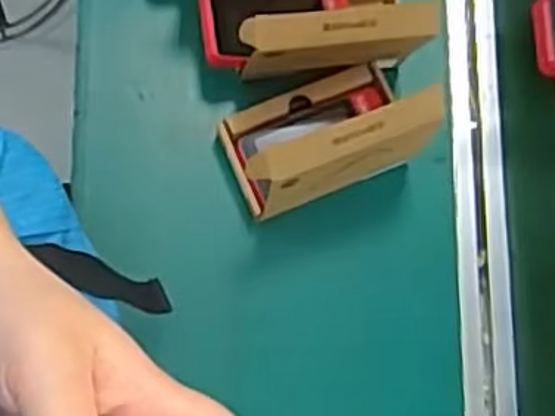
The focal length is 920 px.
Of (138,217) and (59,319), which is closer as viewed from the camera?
(59,319)

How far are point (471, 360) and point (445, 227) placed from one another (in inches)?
4.18

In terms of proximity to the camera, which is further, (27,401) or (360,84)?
(360,84)

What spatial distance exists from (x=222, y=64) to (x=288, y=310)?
0.194 m

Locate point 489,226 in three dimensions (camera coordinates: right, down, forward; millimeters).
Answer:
(171, 15, 759)

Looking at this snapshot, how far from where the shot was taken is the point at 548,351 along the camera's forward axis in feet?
2.428

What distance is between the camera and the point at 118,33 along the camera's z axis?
743mm

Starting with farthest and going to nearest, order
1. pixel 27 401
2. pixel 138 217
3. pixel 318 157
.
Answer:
pixel 138 217 → pixel 318 157 → pixel 27 401

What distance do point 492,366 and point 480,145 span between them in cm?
18.0

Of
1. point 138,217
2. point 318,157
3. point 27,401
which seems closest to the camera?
point 27,401

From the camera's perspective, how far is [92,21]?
74.6 centimetres

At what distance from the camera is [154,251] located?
694mm

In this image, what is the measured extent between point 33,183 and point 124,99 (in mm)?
240

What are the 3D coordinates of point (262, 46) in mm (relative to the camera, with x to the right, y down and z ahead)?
(-11, -110, 639)

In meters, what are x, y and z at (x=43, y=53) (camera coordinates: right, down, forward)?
(-0.381, -0.251, 1.492)

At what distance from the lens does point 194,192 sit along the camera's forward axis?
71.3 cm

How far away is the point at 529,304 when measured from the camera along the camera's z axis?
74.6cm

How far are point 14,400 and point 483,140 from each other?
0.558 m

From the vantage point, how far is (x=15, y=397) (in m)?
0.283

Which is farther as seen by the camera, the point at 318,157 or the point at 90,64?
the point at 90,64

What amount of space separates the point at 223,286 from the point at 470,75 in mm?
272

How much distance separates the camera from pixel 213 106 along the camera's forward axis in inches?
28.95

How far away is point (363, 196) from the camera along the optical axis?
0.731 m
